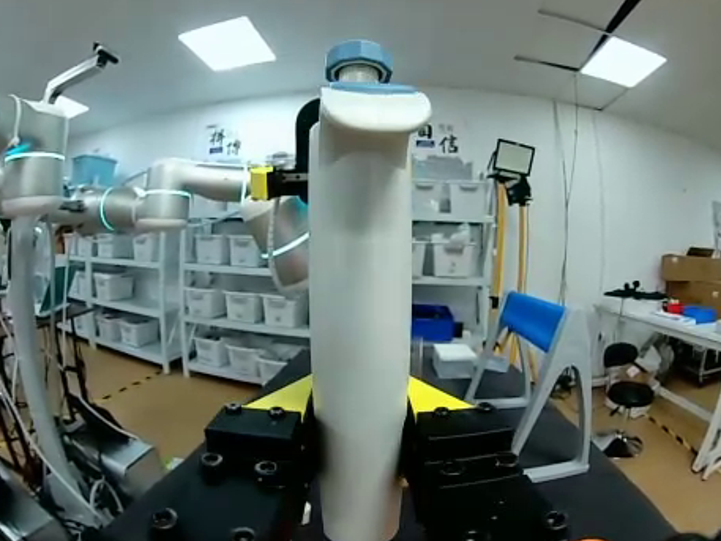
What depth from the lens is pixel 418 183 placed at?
2162 mm

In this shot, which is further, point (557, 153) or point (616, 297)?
point (557, 153)

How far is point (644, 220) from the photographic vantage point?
239.1 cm

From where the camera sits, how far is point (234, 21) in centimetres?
164.5

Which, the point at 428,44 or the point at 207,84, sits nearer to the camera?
the point at 428,44

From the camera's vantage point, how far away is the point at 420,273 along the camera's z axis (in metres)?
2.124

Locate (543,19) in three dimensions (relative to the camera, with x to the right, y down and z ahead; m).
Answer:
(1.178, -1.592, 1.431)

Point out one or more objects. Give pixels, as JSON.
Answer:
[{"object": "pipette", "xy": [360, 330]}]

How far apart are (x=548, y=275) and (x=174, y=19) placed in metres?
3.524

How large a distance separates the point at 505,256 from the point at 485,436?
2.750 metres

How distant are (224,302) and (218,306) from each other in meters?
0.077

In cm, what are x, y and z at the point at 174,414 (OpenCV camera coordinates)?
(-122.8, 96.2, 181.0)

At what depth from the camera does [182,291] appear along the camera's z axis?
2.419 m

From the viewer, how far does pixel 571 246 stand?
252.2 cm

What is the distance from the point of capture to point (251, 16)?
1649 millimetres

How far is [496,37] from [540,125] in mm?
1073

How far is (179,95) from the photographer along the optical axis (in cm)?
266.9

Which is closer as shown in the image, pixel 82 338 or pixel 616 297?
pixel 616 297
